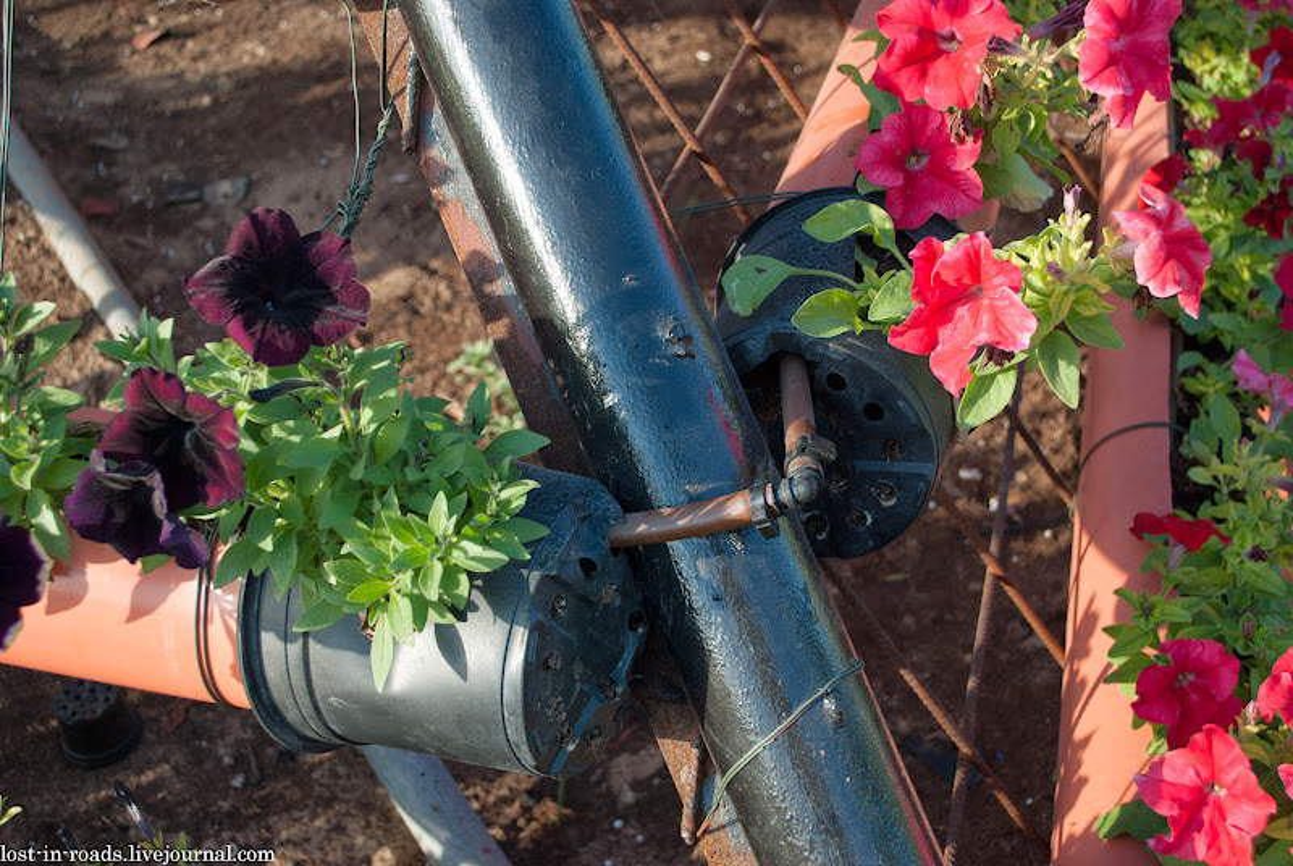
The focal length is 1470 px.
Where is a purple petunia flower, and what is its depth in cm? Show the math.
Location: (280, 288)
Opposite edges: (185, 278), (367, 299)
Apparent span = √((367 − 185)² + (299 − 278)²) = 183 px
Physical span ≈ 7.2 cm
Depth = focal length × physical span / apparent span = 1470 × 7.2 / 183 = 57.8 cm
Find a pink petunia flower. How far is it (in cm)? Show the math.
Location: (962, 307)
Opposite edges: (943, 385), (983, 233)
Apparent span = √((983 − 943)² + (385 − 233)²) = 157 px
Physical span ≈ 6.5 cm
Depth = focal length × physical span / apparent span = 1470 × 6.5 / 157 = 60.9 cm
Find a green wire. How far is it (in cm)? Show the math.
Location: (770, 740)
Opposite edges: (697, 831), (860, 660)
Apparent span = √((860 − 697)² + (831 − 660)²) = 236 px
Physical span ≈ 10.3 cm
Depth = focal length × physical span / apparent span = 1470 × 10.3 / 236 = 64.2 cm
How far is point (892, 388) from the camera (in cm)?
67.3
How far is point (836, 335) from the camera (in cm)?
66.8
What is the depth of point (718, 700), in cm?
63.1
